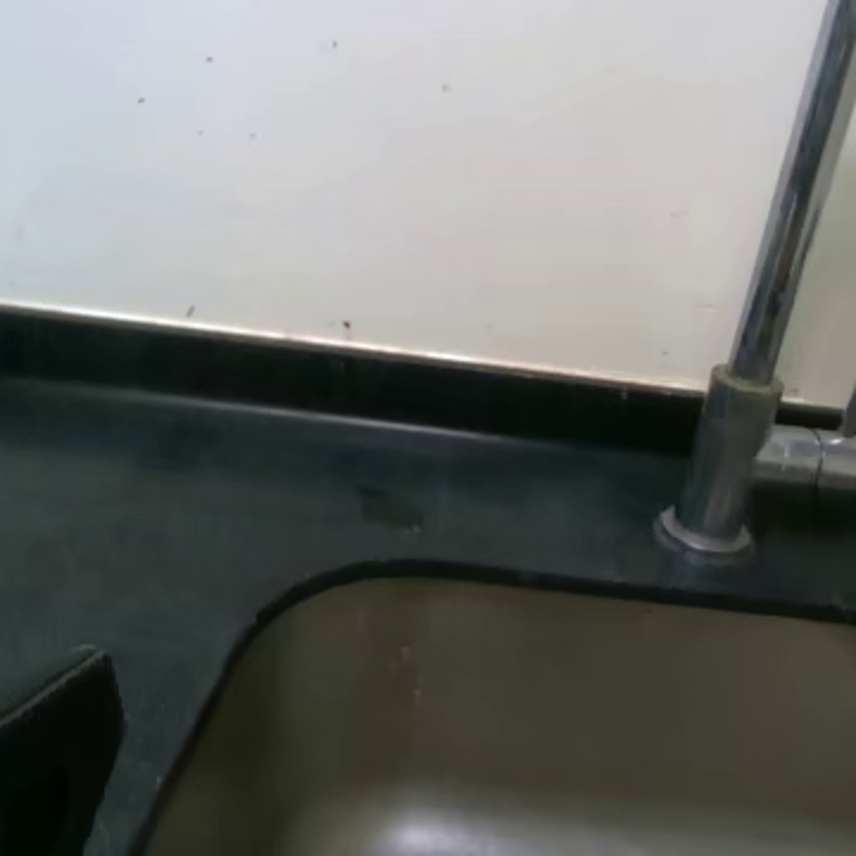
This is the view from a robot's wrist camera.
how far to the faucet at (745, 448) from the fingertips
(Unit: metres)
0.326 metres
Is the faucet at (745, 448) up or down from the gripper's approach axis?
down
